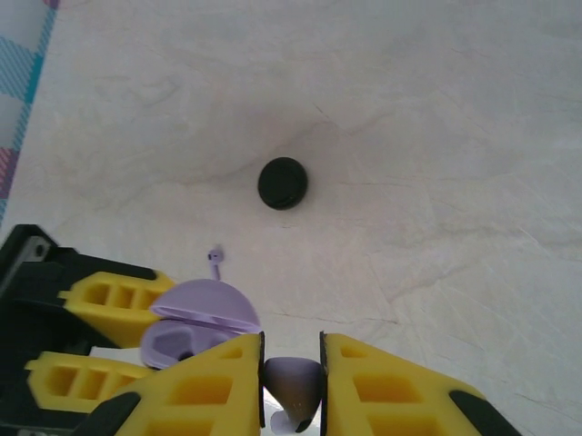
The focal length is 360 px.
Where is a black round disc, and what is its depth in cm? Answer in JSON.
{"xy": [284, 176], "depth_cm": 32.7}
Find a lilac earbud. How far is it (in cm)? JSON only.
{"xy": [215, 254], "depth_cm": 35.6}
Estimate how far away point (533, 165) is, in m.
0.25
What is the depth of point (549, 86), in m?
0.26
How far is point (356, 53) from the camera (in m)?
0.33
